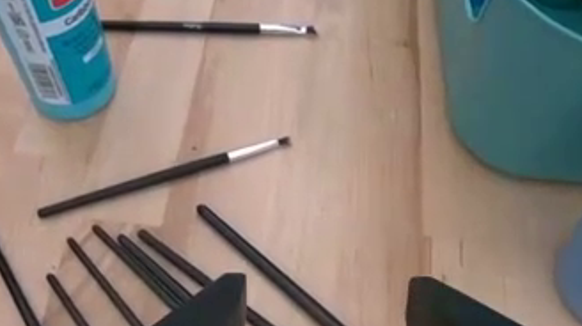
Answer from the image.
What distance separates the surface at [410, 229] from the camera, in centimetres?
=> Depth: 31.0 centimetres.
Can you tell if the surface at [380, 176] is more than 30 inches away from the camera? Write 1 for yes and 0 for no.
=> 0
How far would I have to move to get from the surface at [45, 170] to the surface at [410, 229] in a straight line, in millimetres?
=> About 202 millimetres.
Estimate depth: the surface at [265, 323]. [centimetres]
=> Depth: 27.1 centimetres.
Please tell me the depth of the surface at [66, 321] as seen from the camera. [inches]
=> The depth is 10.6 inches.
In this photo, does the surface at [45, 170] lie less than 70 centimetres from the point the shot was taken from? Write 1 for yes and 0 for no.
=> 1
